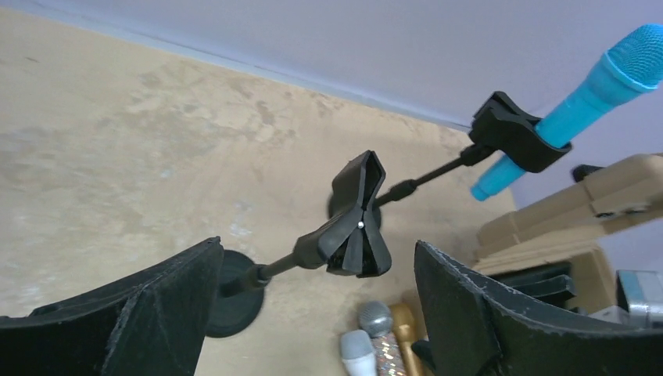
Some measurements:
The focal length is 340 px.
Operator: what's the forward distance to the gold microphone at (403, 328) from the fingertips along the tool axis
I need it in cm.
Robot: About 10.6 cm
Operator: please estimate depth for the stand at (346, 246)
I need it in cm.
Robot: About 19.0 cm
Operator: Tell me which way, left or right, the TCP should go for the gold microphone at (403, 328).
Robot: Right
Operator: pointing line of jaws within 2 cm of the stand at (346, 246)
Robot: No
